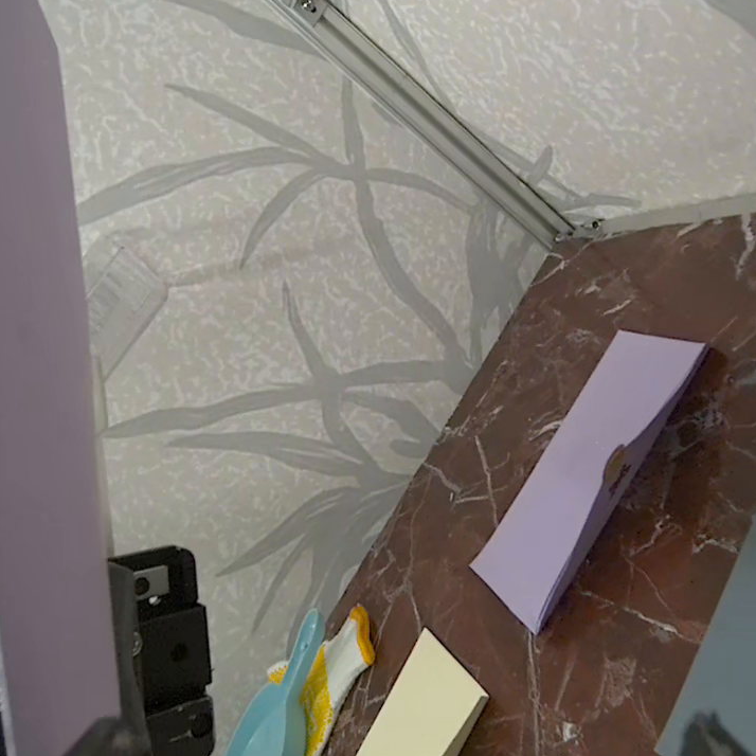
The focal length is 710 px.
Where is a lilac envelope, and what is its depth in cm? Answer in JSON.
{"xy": [531, 544], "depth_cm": 53.4}
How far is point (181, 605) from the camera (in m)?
0.261
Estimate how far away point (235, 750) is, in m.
0.712
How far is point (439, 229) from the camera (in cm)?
82.3
